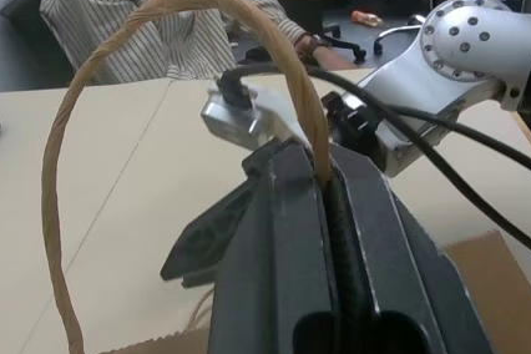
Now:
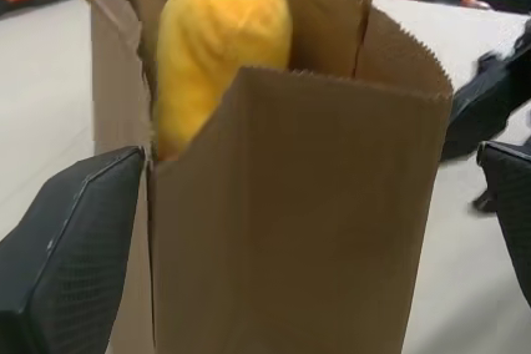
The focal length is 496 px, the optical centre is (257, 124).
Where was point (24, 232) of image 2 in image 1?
on the gripper
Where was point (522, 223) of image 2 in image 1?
on the gripper
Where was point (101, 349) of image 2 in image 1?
on the gripper
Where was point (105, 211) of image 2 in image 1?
on the gripper
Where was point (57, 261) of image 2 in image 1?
on the gripper
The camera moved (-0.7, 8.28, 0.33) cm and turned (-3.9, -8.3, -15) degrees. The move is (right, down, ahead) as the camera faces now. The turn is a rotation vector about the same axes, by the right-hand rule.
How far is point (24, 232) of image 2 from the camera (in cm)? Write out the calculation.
Same point in image 1: it moves with the camera, so can't triangulate
Depth ≈ 6.6 cm
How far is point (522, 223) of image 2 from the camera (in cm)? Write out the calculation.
Same point in image 1: it moves with the camera, so can't triangulate
Depth ≈ 8.6 cm
